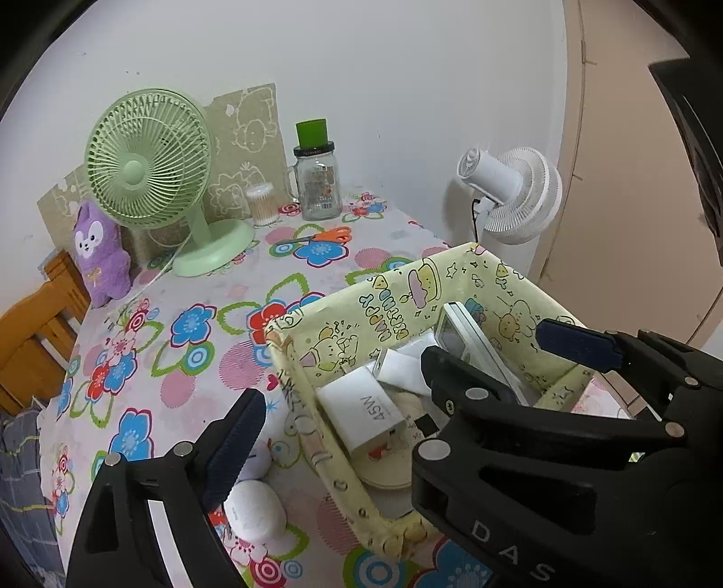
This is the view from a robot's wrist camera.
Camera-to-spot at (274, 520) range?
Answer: About 153 mm
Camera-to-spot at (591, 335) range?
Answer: About 103 mm
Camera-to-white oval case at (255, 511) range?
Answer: About 154 mm
